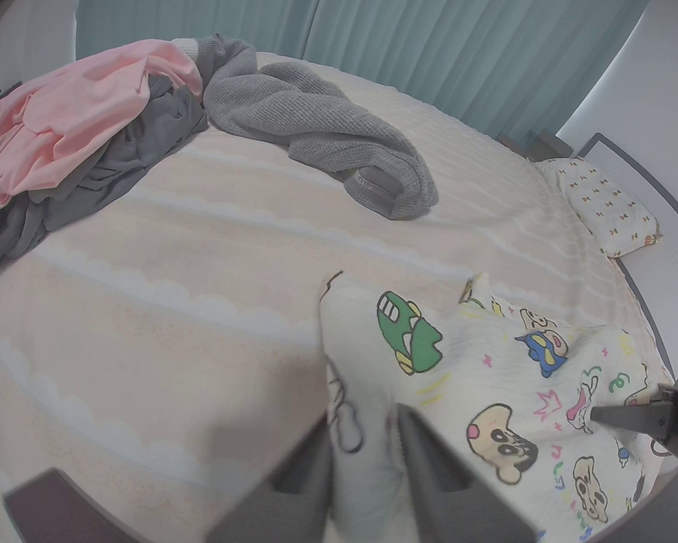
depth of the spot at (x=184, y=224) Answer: Looks like 14.7 cm.
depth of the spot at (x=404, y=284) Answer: Looks like 16.2 cm.
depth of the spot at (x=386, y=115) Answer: Looks like 45.6 cm.
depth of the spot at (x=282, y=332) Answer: Looks like 12.0 cm.
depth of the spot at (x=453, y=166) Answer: Looks like 36.9 cm.
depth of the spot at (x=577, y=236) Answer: Looks like 44.8 cm.
